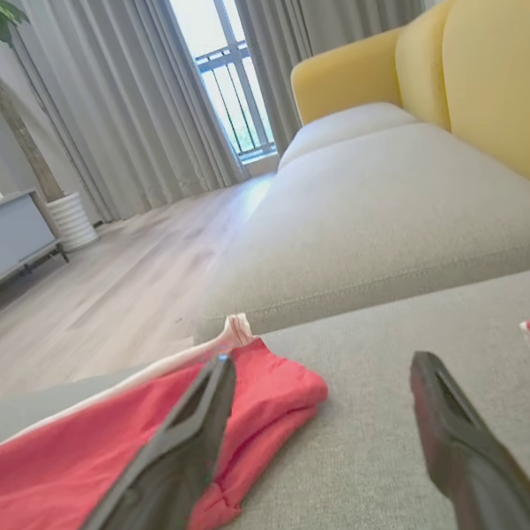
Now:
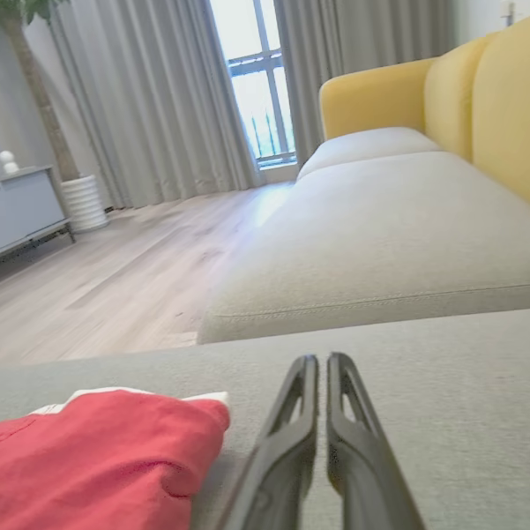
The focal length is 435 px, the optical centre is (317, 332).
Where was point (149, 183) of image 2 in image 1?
[134, 193]
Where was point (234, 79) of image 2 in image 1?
[203, 77]
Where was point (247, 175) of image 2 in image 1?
[229, 171]
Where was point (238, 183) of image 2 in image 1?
[222, 181]
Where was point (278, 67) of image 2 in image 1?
[246, 58]
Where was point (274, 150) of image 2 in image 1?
[253, 142]
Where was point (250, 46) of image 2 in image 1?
[216, 40]
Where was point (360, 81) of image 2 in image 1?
[329, 62]
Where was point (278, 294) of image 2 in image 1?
[266, 291]
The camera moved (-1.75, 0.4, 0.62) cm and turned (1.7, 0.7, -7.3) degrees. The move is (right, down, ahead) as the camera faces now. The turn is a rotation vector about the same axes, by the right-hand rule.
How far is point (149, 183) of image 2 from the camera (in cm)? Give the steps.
In image 1: (134, 193)
Lens distortion: small
Without the rotation = (134, 193) rotated by (-1.7, -0.7, 7.3) degrees = (148, 184)
Disparity in x = 148 − 149 = -1 px, too small to triangulate
Depth ≈ 369.5 cm
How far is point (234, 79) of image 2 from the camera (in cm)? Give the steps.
In image 1: (203, 77)
Lens distortion: small
Without the rotation = (203, 77) rotated by (-1.7, -0.7, 7.3) degrees = (231, 81)
Disparity in x = 231 − 234 = -3 px, too small to triangulate
Depth ≈ 341.5 cm
